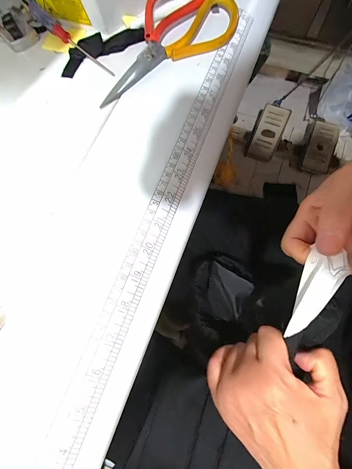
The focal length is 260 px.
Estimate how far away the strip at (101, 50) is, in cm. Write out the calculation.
Opposite edges: (62, 72), (144, 29)
Actual size ≈ 10.2 cm
Apparent size = √((144 - 62)² + (72 - 29)²) = 93 px
Distance from the camera = focal length · actual size / apparent size = 260 · 10.2 / 93 = 28.5 cm
